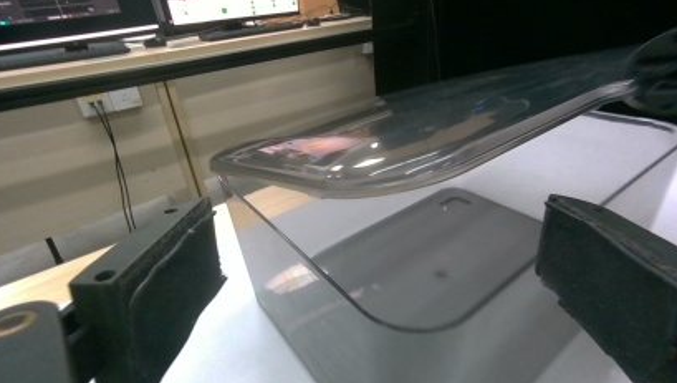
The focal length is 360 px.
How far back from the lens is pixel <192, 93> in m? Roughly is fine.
1.3 m.
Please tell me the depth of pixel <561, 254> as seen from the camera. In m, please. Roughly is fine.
0.1 m.
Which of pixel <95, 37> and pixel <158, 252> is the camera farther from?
Pixel <95, 37>.
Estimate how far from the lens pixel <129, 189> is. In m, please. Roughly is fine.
1.3 m.
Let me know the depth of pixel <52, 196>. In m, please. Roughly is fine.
1.1 m.
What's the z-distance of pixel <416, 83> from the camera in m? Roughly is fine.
1.4 m.
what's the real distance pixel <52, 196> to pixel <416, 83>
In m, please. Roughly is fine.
1.3 m.
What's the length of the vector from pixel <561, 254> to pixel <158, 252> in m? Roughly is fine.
0.1 m.
